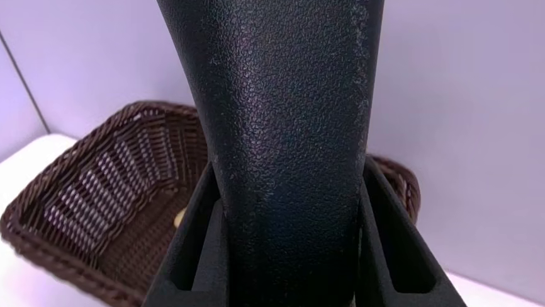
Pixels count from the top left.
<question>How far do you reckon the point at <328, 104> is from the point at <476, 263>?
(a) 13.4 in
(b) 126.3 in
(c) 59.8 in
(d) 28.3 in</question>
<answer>a</answer>
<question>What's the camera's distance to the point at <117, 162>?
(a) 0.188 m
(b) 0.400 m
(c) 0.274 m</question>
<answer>b</answer>
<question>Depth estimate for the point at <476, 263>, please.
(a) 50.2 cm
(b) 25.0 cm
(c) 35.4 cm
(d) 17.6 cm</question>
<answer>c</answer>
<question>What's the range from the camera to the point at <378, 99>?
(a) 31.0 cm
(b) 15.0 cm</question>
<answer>a</answer>
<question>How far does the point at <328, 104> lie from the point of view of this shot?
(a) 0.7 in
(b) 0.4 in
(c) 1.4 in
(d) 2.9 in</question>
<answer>d</answer>
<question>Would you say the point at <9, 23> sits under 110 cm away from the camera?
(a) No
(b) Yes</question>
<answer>b</answer>
